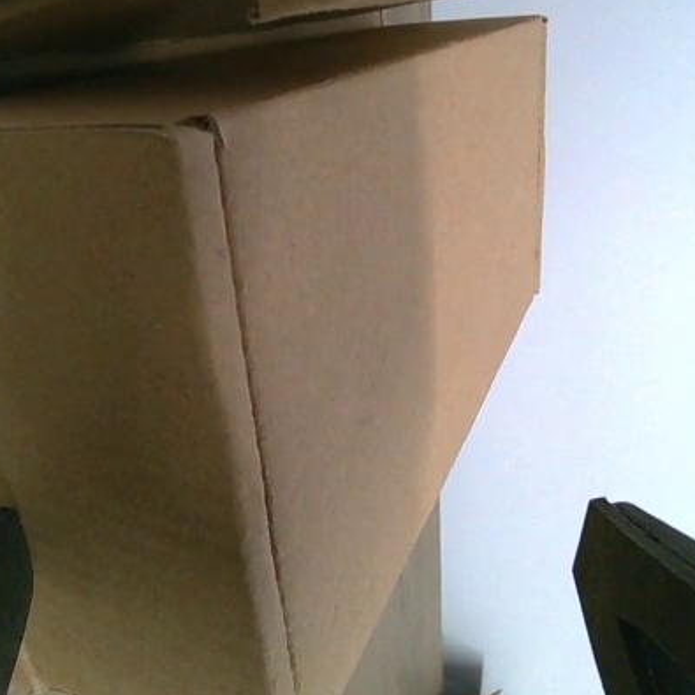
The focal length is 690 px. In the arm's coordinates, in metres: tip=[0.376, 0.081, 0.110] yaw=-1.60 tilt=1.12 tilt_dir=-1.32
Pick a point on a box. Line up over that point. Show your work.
Box: at (215, 292)
Spot straight below the gripper: (303, 545)
Gap right in the picture ≈ -0.023 m
Gap up in the picture ≈ 0.040 m
Picture right, in the arm's axes = (cos(yaw), sin(yaw)) = (cos(-1.60), sin(-1.60)) = (-0.029, -1.000)
Picture up, in the arm's axes = (-sin(yaw), cos(yaw)) = (1.000, -0.029)
Move = gap right × picture right + gap up × picture up = -0.023 × (-0.029, -1.000) + 0.040 × (1.000, -0.029) = (0.041, 0.022) m
Goal = tip + move = (0.376, 0.081) + (0.041, 0.022) = (0.417, 0.103) m
Distance to move = √(0.041² + 0.022²) = 0.047 m
Lined up before the move (within 0.02 m)? 0.047 ≥ 0.02, so no
